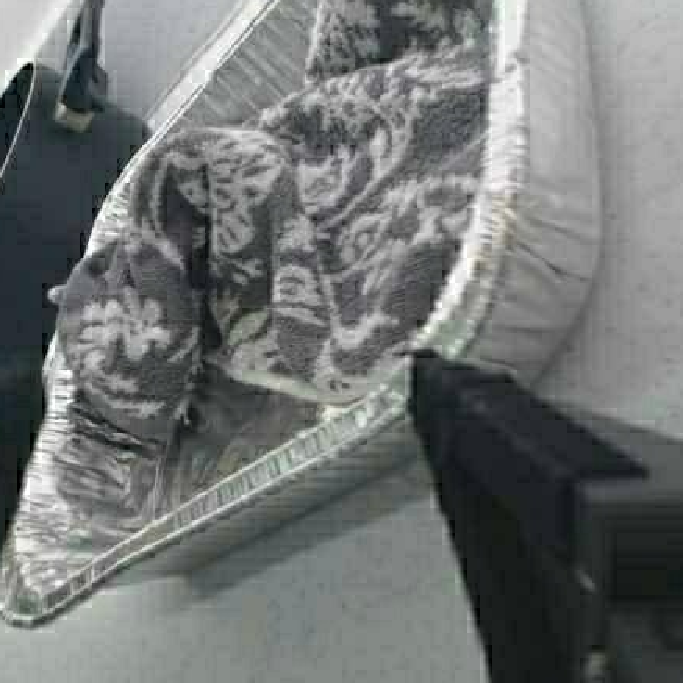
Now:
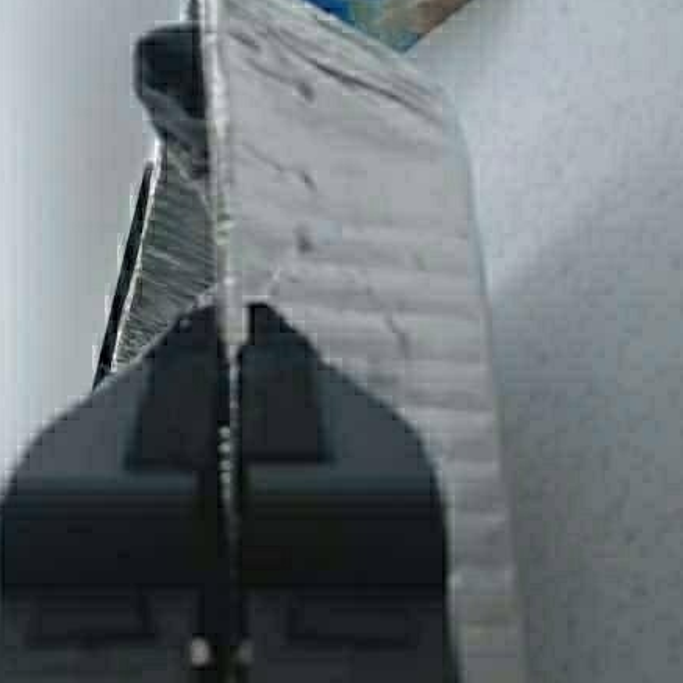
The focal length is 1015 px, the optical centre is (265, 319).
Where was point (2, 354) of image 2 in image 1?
out of view
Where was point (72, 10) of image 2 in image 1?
out of view
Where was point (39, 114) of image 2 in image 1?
out of view
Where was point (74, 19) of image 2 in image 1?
out of view
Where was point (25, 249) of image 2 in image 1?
out of view
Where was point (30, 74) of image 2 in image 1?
out of view
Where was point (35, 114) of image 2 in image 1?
out of view
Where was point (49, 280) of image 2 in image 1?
out of view
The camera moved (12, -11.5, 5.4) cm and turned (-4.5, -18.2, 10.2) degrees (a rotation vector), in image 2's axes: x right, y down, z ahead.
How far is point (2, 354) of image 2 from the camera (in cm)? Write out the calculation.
Match in image 1: out of view, so can't triangulate
Depth by eye ~ 105.6 cm
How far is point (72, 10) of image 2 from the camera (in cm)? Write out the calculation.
Match in image 1: out of view, so can't triangulate
Depth by eye ~ 58.1 cm
